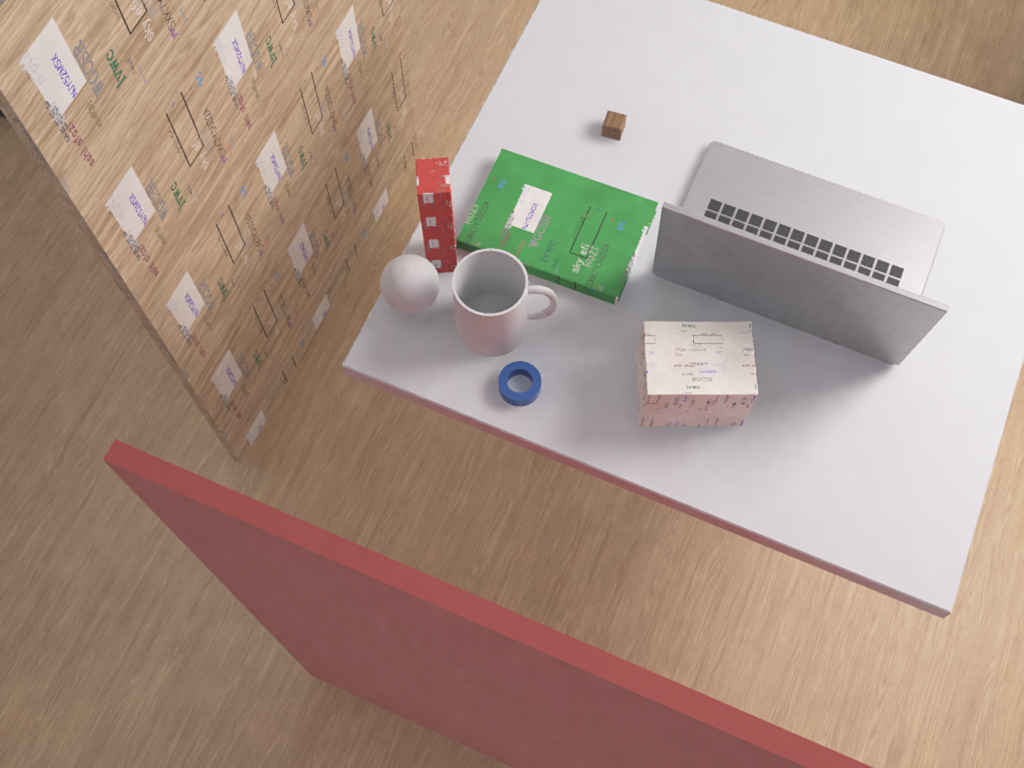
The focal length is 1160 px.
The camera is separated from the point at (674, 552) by 6.7 ft.
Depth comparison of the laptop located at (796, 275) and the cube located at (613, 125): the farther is the cube.
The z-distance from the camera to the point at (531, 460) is 7.0 ft.
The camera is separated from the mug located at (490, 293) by 4.9 ft.
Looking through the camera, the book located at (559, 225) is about 4.9 ft away.
